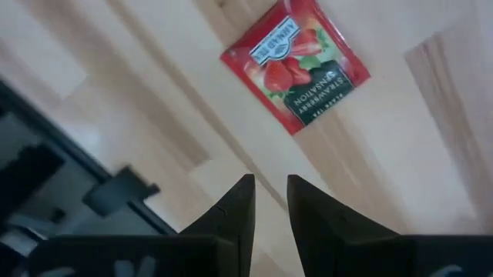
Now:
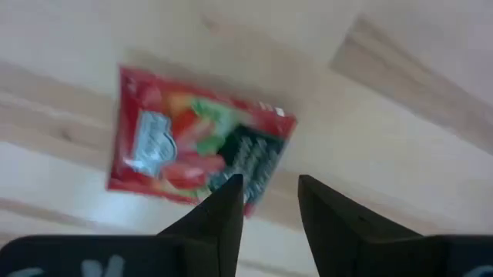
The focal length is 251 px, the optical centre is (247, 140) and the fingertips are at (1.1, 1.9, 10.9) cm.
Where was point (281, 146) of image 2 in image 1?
[348, 92]
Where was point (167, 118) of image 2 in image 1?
[297, 29]
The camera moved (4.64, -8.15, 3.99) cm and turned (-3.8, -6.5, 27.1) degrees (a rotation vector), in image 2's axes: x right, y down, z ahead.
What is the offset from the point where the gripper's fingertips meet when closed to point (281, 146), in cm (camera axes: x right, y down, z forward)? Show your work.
Match in image 1: (348, 92)
Lens distortion: small
With the camera's turn undone = (348, 92) rotated by (3.8, 6.5, -27.1) degrees = (344, 21)
Disparity in y = 21 - 146 = -125 px
Pixels from centre = 21 - 140 = -119 px
Depth = (focal length * move down - pixels from centre * move ahead) / disparity = (251 * (-8.15) - (-119) * 3.99) / (-125) = (-2045.65 - (-474.81)) / (-125) = -1570.84 / (-125) = 12.6 cm
Right of the camera = (x - centre x) * depth / focal length = (281 - 247) * 12.6 / 251 = 1.7 cm
Down from the camera = (y - centre y) * depth / focal length = (146 - 140) * 12.6 / 251 = 0.3 cm
From the fingertips = (right, down, depth) - fingertips = (1.7, 0.3, 12.6) - (1.1, 1.9, 10.9) = (0.6, -1.6, 1.7) cm
Between the fingers? no
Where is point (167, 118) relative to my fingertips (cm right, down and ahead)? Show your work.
Match in image 1: (297, 29)
Lens distortion: small
With the camera's turn undone = (297, 29) rotated by (3.8, 6.5, -27.1) degrees = (265, -11)
Disparity in y = -11 - 118 = -129 px
Pixels from centre = -11 - 140 = -151 px
Depth = (focal length * move down - pixels from centre * move ahead) / disparity = (251 * (-8.15) - (-151) * 3.99) / (-129) = (-2045.65 - (-602.49)) / (-129) = -1443.16 / (-129) = 11.2 cm
Right of the camera = (x - centre x) * depth / focal length = (167 - 247) * 11.2 / 251 = -3.6 cm
Down from the camera = (y - centre y) * depth / focal length = (118 - 140) * 11.2 / 251 = -1.0 cm
From the fingertips = (right, down, depth) - fingertips = (-3.6, -1.0, 11.2) - (1.1, 1.9, 10.9) = (-4.7, -2.9, 0.3) cm
Between the fingers? no
